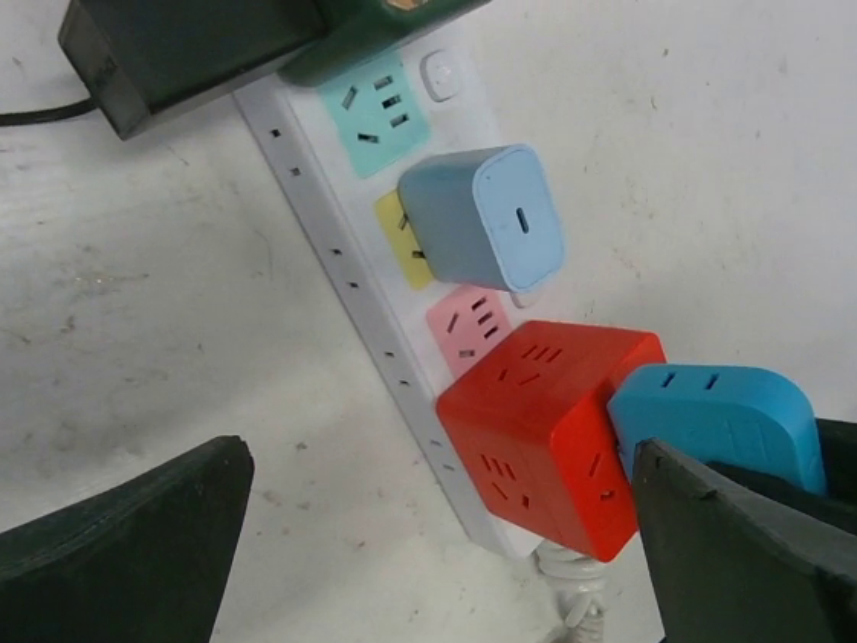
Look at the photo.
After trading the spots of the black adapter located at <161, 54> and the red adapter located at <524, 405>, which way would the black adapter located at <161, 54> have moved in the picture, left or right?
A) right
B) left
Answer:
A) right
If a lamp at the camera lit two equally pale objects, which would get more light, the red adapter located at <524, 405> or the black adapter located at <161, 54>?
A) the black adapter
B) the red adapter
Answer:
A) the black adapter
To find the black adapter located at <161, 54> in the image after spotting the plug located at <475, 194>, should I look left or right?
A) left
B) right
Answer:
A) left
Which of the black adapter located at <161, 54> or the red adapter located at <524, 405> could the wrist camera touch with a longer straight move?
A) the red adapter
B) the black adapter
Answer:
A) the red adapter
